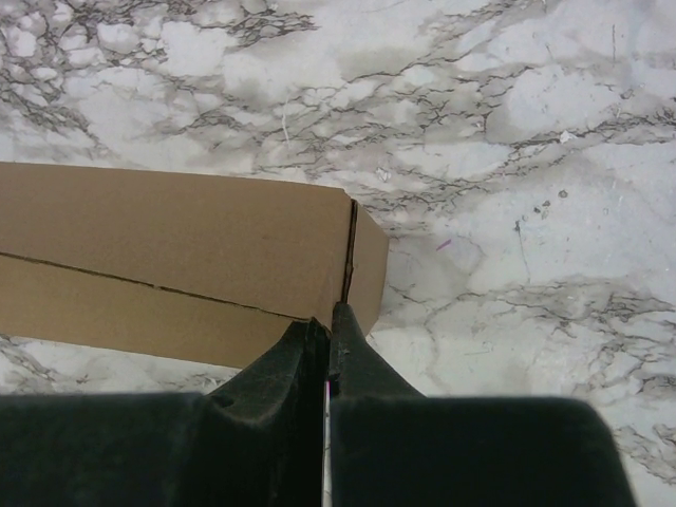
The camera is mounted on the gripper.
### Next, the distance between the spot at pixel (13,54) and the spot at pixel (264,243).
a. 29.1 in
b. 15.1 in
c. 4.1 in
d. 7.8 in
b. 15.1 in

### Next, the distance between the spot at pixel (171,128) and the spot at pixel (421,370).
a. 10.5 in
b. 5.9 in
a. 10.5 in

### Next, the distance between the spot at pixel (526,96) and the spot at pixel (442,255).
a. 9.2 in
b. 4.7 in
b. 4.7 in

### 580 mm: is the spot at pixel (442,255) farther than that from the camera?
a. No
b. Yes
a. No

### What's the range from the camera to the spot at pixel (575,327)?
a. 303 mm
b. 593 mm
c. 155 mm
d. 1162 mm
a. 303 mm

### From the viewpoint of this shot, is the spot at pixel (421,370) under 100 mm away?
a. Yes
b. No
b. No

